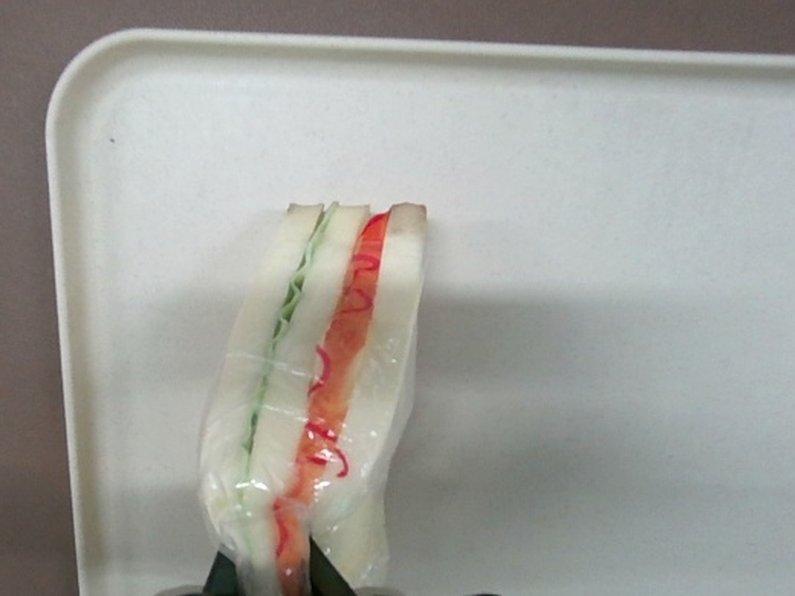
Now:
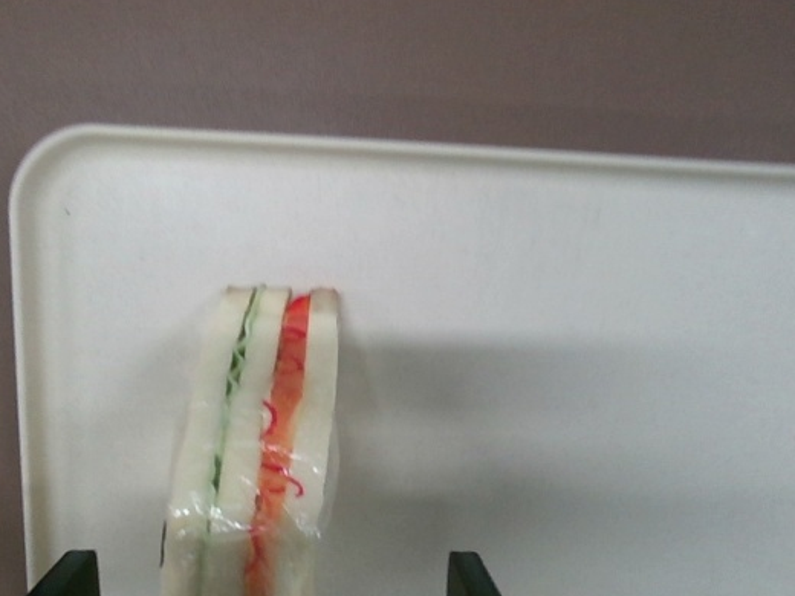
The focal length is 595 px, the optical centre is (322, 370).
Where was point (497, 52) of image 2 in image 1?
out of view
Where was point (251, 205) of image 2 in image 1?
[330, 128]
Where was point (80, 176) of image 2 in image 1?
[127, 96]
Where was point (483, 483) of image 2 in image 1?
[592, 455]
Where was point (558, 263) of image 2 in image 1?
[696, 195]
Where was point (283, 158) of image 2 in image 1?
[369, 69]
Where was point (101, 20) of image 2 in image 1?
out of view
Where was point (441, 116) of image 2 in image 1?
[562, 13]
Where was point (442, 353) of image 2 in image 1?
[551, 304]
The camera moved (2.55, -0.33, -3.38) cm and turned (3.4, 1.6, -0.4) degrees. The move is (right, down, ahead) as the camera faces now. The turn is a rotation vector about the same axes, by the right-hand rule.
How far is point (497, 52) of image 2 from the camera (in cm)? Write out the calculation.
In image 1: out of view, so can't triangulate
Depth by eye ≈ 22.6 cm
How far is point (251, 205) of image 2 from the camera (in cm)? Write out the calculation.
In image 1: (330, 128)
Lens distortion: small
Without the rotation = (330, 128) rotated by (-3.4, -1.6, 0.4) degrees = (315, 168)
Shift in x = 315 - 251 = 64 px
Pixels from centre = 315 - 322 = -7 px
Depth = (focal length · move right - pixels from centre · move ahead) / shift = (595 · 2.55 - (-7) · (-3.38)) / 64 = (1517.25 - 23.66) / 64 = 1493.59 / 64 = 23.3 cm
